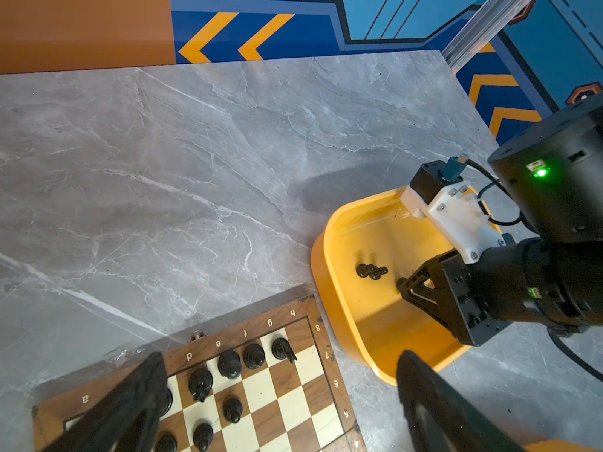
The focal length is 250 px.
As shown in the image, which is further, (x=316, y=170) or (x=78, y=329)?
(x=316, y=170)

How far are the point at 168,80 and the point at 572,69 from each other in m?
0.658

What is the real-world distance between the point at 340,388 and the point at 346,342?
43mm

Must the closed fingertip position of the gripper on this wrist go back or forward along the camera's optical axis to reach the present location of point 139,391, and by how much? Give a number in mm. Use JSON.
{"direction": "back", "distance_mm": 21}

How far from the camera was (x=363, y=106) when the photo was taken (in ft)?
1.378

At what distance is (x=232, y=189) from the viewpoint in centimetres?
29.5

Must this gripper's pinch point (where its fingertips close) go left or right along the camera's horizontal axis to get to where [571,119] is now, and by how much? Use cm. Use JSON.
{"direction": "right", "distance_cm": 15.3}

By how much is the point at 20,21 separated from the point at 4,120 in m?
0.093

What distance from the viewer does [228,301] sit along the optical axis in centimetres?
25.6

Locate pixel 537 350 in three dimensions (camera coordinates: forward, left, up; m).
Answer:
(0.388, -0.332, -0.164)

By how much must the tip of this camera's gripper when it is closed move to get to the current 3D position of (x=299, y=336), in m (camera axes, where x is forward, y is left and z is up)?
(0.161, -0.005, -0.054)

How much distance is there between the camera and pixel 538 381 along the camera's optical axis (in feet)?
1.216

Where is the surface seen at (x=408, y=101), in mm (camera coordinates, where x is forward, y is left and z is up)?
(467, -190, 210)

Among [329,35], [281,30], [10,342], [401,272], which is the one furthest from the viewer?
[329,35]

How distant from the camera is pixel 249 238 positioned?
28.4 cm

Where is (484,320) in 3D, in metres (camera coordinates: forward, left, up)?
(0.221, -0.149, -0.072)

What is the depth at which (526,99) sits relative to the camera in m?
0.525

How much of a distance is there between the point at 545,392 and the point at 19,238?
24.82 inches

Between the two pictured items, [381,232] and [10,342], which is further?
[381,232]

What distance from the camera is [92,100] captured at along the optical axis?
0.267 meters

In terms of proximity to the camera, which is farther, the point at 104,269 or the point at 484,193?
the point at 484,193

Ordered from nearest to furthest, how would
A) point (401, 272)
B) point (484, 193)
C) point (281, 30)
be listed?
point (401, 272) < point (281, 30) < point (484, 193)

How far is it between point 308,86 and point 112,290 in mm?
359

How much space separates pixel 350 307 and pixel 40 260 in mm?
308

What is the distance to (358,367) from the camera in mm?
285

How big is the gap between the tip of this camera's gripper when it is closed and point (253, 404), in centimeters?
16.6

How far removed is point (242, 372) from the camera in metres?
0.229
